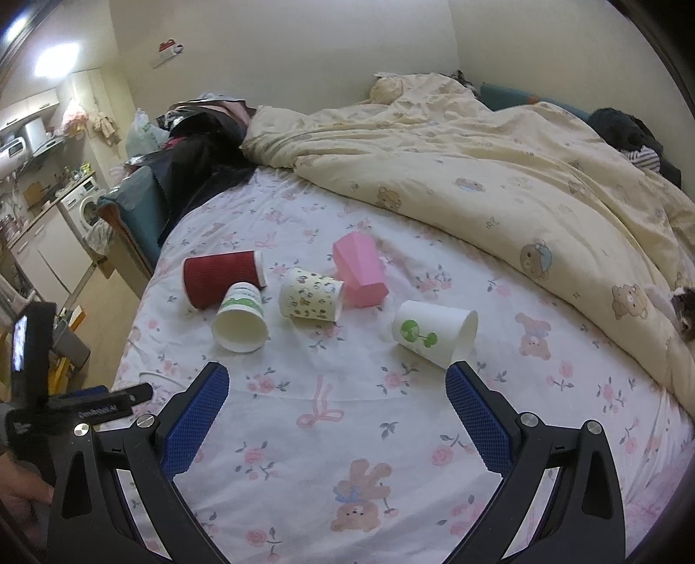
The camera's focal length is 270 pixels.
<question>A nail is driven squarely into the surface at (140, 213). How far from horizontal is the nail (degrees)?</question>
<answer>1°</answer>
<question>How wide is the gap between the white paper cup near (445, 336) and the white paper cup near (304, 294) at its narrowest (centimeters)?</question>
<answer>6.8 cm</answer>
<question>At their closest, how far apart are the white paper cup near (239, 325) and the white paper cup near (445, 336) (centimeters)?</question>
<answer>15.0 cm</answer>
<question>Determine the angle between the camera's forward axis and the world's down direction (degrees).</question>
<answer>46°</answer>
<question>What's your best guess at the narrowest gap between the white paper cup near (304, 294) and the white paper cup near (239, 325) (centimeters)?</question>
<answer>2.2 cm</answer>
